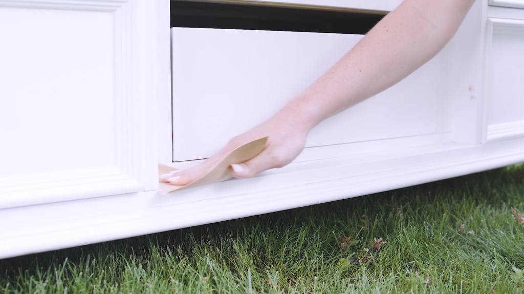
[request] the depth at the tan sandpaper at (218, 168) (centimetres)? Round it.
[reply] Approximately 62 centimetres.
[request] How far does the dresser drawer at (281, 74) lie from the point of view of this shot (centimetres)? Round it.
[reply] Approximately 73 centimetres.
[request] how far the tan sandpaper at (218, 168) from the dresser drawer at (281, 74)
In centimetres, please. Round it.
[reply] Approximately 17 centimetres.
